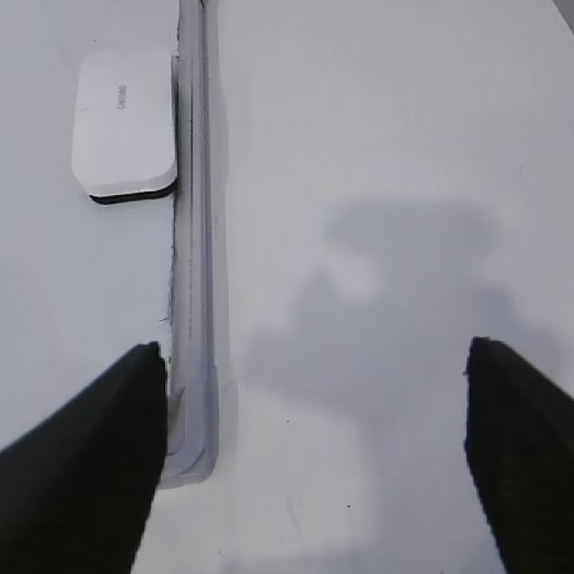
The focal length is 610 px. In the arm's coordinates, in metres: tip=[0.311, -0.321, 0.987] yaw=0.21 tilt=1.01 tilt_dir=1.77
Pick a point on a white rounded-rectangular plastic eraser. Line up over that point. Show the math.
White rounded-rectangular plastic eraser: at (124, 125)
Spot straight below the gripper: (303, 536)
Offset right in the picture: about -0.116 m
Offset up in the picture: about 0.244 m
Picture right, in the arm's axes = (cos(yaw), sin(yaw)) = (cos(0.21), sin(0.21)) = (0.978, 0.208)
Picture up, in the arm's axes = (-sin(yaw), cos(yaw)) = (-0.208, 0.978)
Move = offset right * picture right + offset up * picture up = -0.116 * (0.978, 0.208) + 0.244 * (-0.208, 0.978) = (-0.164, 0.215) m
New position = tip + move = (0.311, -0.321) + (-0.164, 0.215) = (0.147, -0.106) m
Distance to move = sqrt((-0.164)^2 + 0.215^2) = 0.270 m
Lined up before moving (within 0.02 m)? 0.270 >= 0.02, so no
